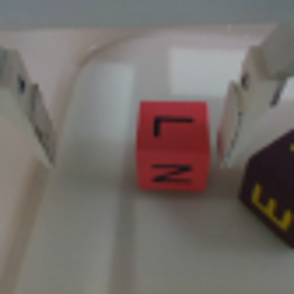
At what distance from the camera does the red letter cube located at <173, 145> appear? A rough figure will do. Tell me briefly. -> Approximately 7 inches.
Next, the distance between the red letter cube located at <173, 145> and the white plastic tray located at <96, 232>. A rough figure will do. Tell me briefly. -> Approximately 2 inches.
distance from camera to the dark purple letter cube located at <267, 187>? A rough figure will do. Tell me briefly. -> Close to 7 inches.
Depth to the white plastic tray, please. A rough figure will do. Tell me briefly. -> Roughly 7 inches.
